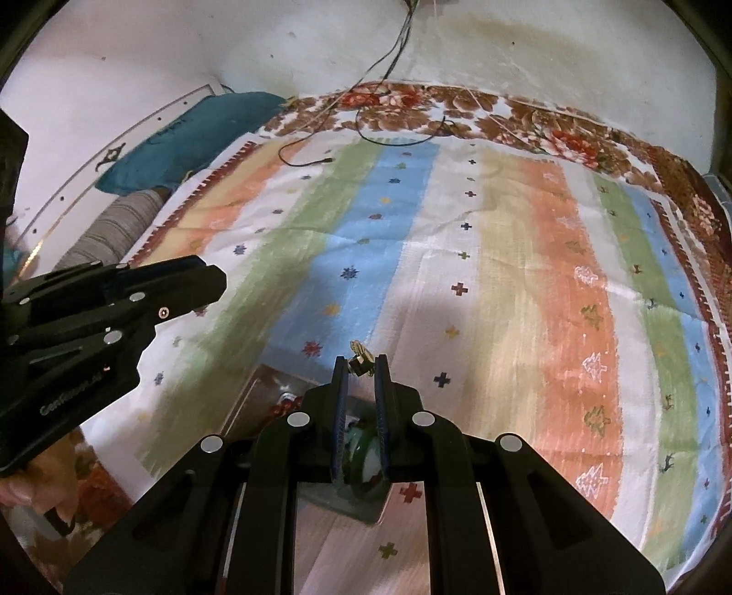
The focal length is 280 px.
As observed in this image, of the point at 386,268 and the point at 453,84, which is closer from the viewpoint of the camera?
the point at 386,268

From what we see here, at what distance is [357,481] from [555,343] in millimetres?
254

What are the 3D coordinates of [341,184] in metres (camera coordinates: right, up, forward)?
(-0.045, 0.219, 0.505)

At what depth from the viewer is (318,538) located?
0.573ft

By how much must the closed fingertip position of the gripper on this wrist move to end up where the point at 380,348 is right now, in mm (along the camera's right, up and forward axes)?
(15, -16, 167)

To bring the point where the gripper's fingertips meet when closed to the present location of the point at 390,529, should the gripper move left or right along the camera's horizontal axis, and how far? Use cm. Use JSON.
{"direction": "right", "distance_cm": 2.0}

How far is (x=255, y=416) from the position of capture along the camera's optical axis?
0.231 meters

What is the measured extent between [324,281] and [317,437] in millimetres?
299

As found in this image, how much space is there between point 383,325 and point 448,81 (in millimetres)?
860

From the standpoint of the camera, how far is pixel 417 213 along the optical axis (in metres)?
0.425

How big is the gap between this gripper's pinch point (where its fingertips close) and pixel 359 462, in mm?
144

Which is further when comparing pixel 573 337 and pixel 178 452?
pixel 573 337

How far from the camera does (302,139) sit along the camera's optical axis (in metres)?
0.686

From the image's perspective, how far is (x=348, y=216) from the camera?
440mm

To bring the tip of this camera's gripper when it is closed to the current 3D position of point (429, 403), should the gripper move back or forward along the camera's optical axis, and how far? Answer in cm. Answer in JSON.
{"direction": "forward", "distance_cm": 12.2}

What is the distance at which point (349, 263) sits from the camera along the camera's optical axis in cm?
37.6

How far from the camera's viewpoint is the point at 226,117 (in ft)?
2.321

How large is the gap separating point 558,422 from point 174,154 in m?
1.007

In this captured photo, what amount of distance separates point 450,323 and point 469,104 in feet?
2.448

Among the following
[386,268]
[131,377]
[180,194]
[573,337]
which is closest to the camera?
[131,377]

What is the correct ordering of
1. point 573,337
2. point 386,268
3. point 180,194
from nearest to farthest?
point 573,337
point 386,268
point 180,194

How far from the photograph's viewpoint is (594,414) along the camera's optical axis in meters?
0.207

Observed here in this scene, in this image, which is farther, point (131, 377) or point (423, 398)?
point (423, 398)

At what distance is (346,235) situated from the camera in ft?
1.353

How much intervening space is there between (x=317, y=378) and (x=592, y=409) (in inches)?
11.98

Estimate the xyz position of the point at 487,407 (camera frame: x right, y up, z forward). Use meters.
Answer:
(0.118, -0.104, 0.239)

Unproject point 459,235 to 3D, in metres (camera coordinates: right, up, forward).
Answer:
(0.133, 0.089, 0.377)
